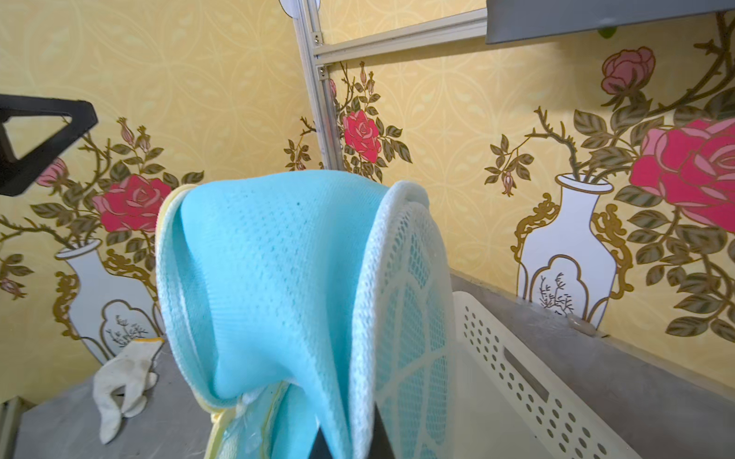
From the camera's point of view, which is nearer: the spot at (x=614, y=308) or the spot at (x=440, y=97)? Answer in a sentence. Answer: Between the spot at (x=440, y=97) and the spot at (x=614, y=308), the nearer to the camera turns out to be the spot at (x=614, y=308).
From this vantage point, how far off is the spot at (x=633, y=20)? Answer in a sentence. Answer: The distance from the camera to the spot at (x=633, y=20) is 9.0 inches.
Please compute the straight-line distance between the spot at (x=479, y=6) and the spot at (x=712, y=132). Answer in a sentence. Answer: The vector from the spot at (x=479, y=6) to the spot at (x=712, y=132) has a length of 11.6 inches.
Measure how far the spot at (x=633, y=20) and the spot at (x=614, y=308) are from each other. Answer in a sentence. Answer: The 3D distance between the spot at (x=633, y=20) and the spot at (x=614, y=308) comes to 14.7 inches.
